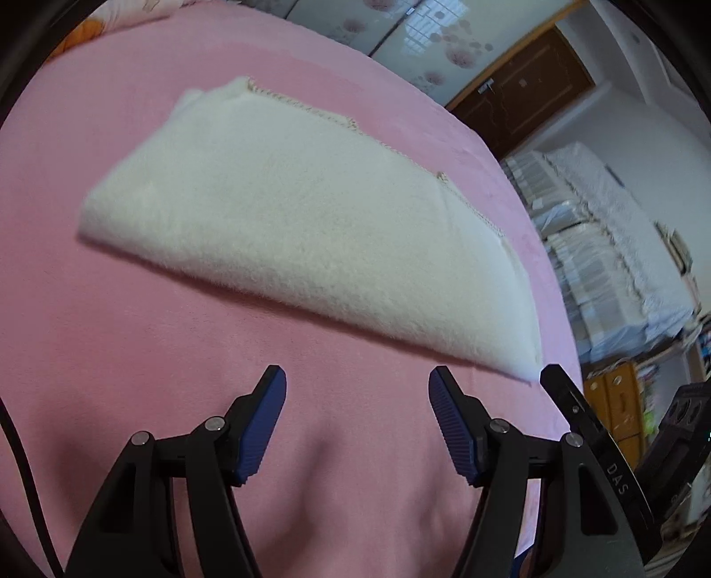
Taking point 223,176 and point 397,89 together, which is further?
point 397,89

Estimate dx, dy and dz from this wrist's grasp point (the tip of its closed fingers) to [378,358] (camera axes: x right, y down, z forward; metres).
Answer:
(0.018, 0.005, 0.056)

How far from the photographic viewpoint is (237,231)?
0.151 m

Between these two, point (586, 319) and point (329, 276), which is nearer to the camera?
point (329, 276)

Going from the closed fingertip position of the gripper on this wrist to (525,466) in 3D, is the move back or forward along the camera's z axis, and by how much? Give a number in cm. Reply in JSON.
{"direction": "back", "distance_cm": 7.8}

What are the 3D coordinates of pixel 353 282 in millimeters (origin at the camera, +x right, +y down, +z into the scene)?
(0, -13, 186)

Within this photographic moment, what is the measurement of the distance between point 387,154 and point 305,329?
27.0 cm

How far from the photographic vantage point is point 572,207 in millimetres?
1136

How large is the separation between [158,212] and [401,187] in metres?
0.259

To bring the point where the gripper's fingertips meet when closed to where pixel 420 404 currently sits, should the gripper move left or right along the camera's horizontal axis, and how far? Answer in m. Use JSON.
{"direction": "right", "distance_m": 0.050}

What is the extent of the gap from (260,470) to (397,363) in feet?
0.397

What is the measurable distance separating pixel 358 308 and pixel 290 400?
0.076 m

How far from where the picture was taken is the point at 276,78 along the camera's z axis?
0.306m

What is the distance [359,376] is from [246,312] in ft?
0.266

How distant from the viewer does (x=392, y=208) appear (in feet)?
0.865

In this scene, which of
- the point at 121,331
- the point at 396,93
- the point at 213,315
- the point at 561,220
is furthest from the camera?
the point at 561,220

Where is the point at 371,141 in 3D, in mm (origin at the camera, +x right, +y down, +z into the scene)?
(24, -209, 313)

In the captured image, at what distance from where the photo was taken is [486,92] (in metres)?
1.816

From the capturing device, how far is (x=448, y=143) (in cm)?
64.1

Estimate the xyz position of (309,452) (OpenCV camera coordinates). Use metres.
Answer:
(-0.024, 0.082, 0.131)

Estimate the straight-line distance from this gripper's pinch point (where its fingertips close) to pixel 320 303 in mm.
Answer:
57

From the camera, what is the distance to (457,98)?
1.539 m

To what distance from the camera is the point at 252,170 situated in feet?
0.586

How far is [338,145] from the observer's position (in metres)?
0.266

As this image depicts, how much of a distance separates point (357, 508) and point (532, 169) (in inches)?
82.26

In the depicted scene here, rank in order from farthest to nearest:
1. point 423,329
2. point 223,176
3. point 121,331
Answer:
point 423,329 → point 223,176 → point 121,331

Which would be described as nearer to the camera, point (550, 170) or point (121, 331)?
point (121, 331)
